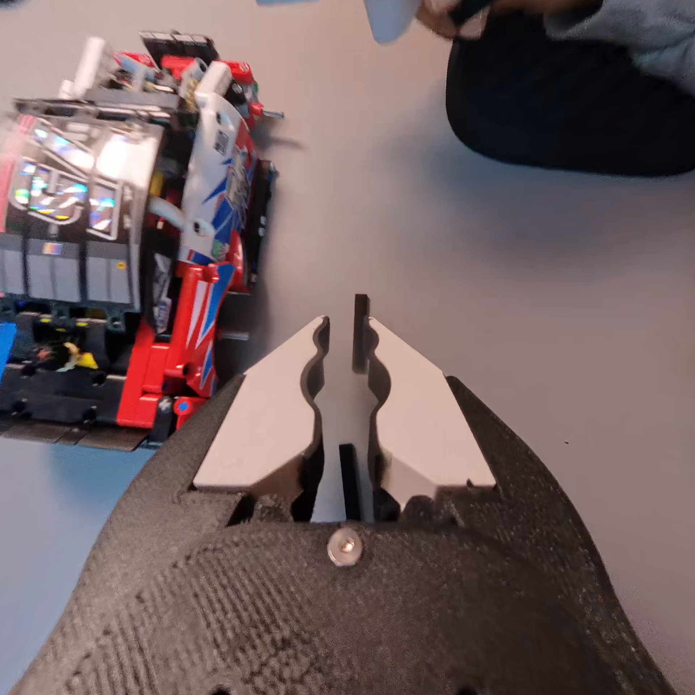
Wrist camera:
Straight-line distance, the car at <124, 240> to the grey tabletop at <508, 300>: twenty-one centimetres.
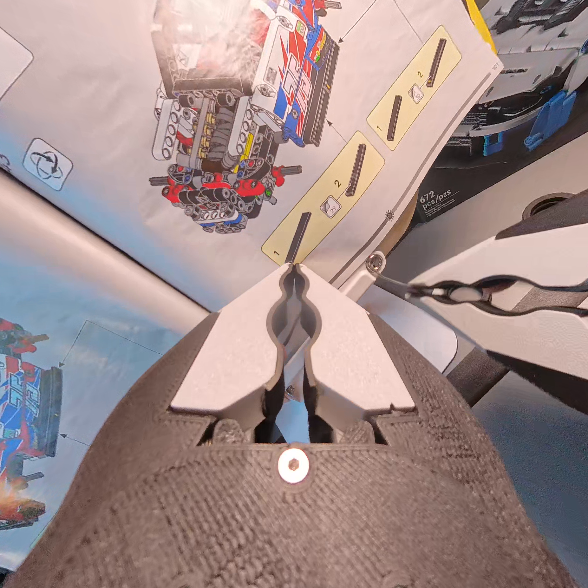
Straight-line distance, the instruction booklet at <221, 118> to point <179, 135>: two centimetres.
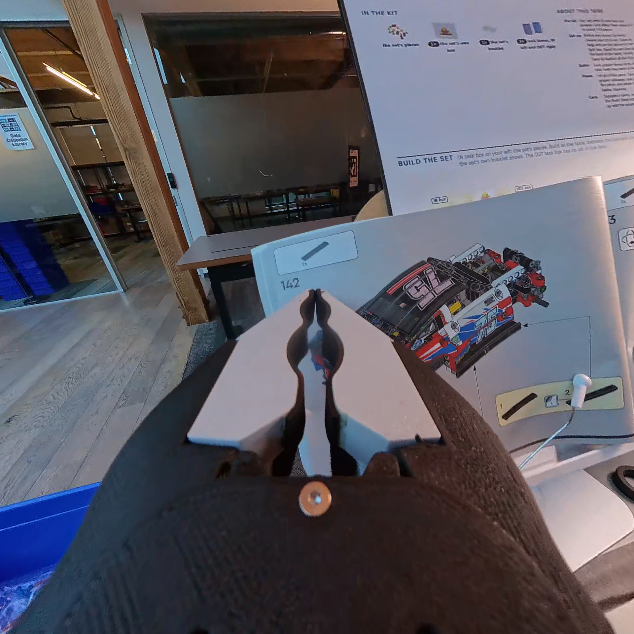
Straight-line distance, point <11, 388> to the open instruction booklet at <446, 308>: two hundred sixty-six centimetres.
